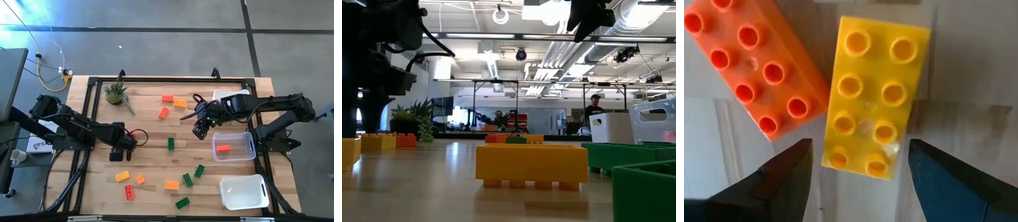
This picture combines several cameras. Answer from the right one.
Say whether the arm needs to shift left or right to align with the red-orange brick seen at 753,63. left
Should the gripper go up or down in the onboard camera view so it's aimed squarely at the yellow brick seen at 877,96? up
